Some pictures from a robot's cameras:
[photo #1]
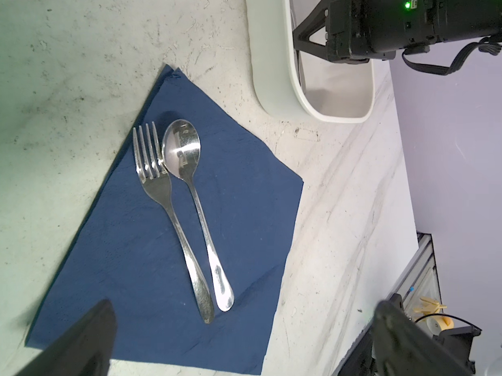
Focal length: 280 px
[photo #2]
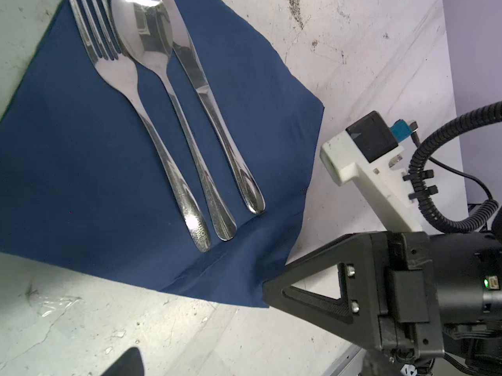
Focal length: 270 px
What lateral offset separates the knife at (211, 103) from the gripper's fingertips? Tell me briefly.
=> Around 30 millimeters to the left.
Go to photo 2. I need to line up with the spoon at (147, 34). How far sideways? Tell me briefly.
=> Roughly 66 millimeters to the left for the spoon at (147, 34).
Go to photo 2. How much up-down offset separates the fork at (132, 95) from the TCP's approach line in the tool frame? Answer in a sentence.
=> Offset is 75 millimeters up.
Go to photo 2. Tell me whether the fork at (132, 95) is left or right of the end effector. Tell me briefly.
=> The fork at (132, 95)? left.
